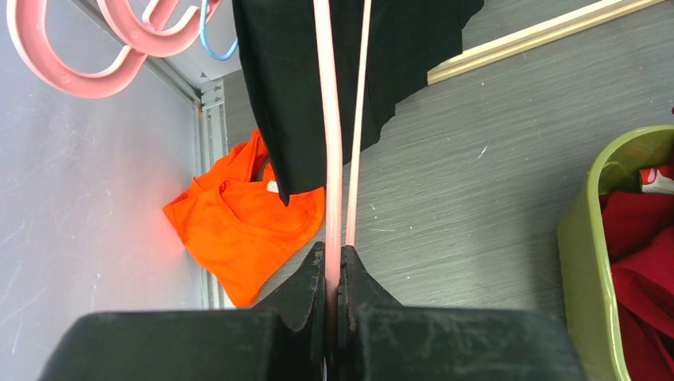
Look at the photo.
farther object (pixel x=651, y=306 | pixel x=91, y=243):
pixel x=91, y=243
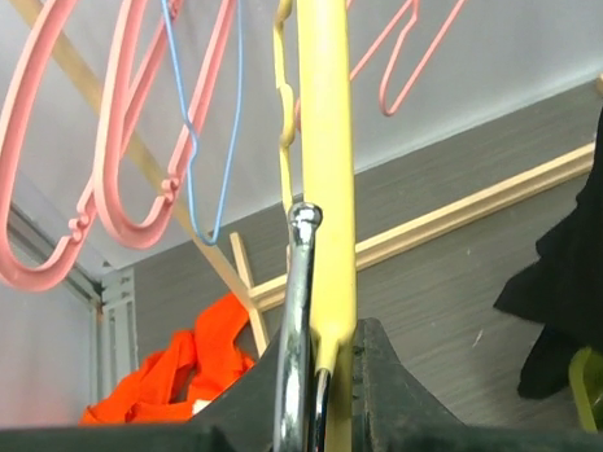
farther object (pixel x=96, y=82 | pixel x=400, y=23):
pixel x=400, y=23
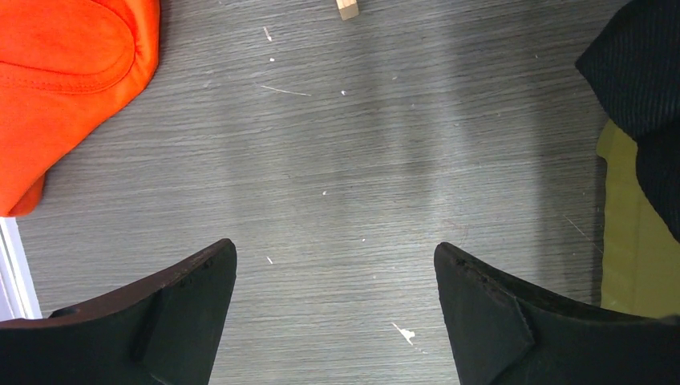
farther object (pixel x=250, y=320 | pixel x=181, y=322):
pixel x=250, y=320
